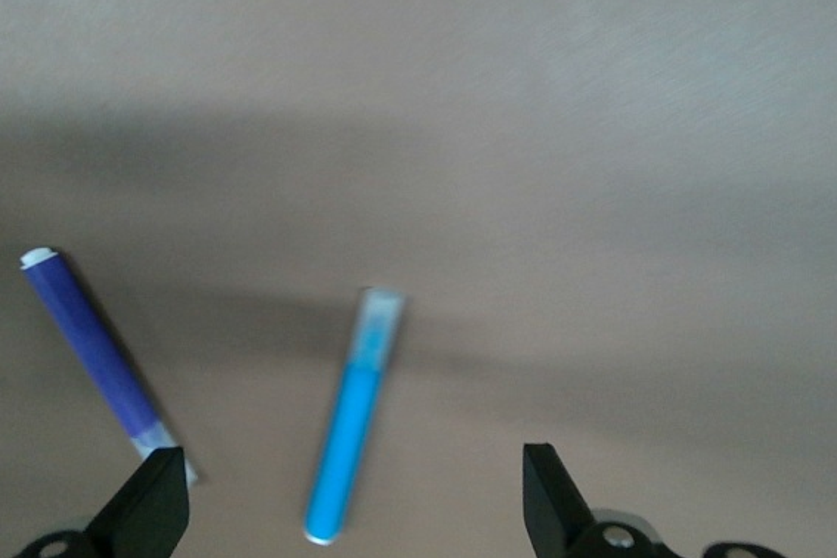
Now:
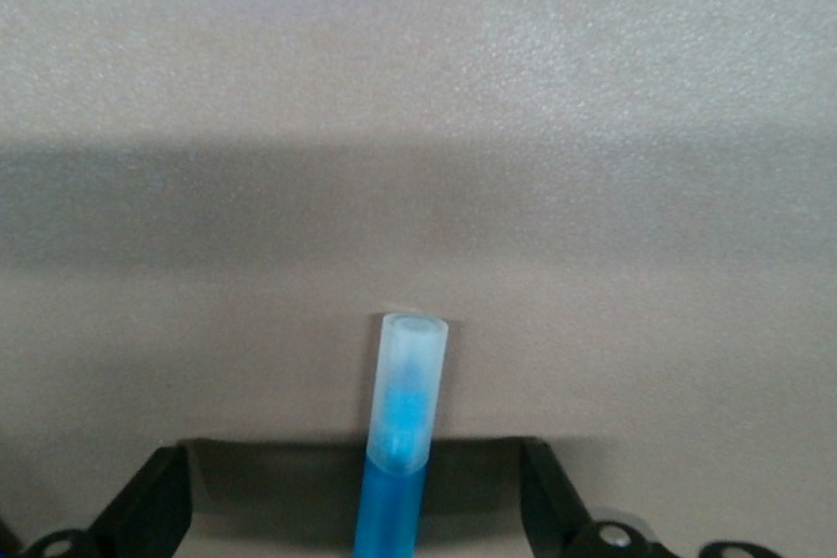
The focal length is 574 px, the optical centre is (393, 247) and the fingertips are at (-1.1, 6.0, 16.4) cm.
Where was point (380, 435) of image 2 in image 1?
[355, 351]
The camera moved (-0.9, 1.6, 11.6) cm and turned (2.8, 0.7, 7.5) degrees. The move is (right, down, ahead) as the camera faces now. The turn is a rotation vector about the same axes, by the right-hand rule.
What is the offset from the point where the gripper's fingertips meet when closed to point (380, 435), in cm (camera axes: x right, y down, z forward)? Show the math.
In image 1: (355, 351)
Lens distortion: small
Without the rotation = (355, 351) rotated by (-2.8, -0.7, -7.5) degrees = (363, 385)
Parallax in y = 385 - 435 = -50 px
Pixels from centre = 385 - 247 = 138 px
Depth = (focal length · move down - pixels from centre · move ahead) / parallax = (574 · 1.6 - 138 · 11.6) / (-50) = (918.4 - 1600.8) / (-50) = -682.4 / (-50) = 13.6 cm
Right of the camera = (x - centre x) · depth / focal length = (380 - 393) · 13.6 / 574 = -0.3 cm
Down from the camera = (y - centre y) · depth / focal length = (435 - 247) · 13.6 / 574 = 4.5 cm
Offset = (right, down, depth) - fingertips = (-0.3, 4.5, 13.6) - (-1.1, 6.0, 16.4) = (0.8, -1.5, -2.8) cm
Between the fingers? maybe
